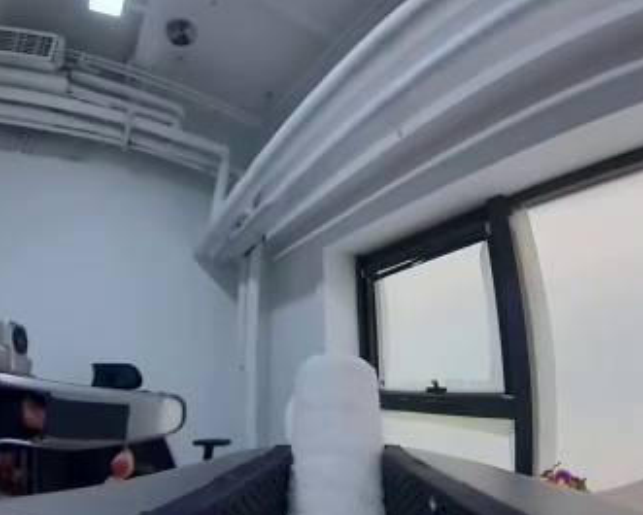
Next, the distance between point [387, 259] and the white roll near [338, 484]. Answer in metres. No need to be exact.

1.6

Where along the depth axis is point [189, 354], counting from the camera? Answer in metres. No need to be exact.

2.0

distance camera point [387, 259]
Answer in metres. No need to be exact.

1.7

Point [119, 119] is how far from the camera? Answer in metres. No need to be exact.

1.8

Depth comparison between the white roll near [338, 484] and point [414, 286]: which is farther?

point [414, 286]

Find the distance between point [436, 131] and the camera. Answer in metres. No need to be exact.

1.1

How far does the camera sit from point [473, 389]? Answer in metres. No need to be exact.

1.1

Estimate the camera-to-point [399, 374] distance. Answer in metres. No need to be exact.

1.5

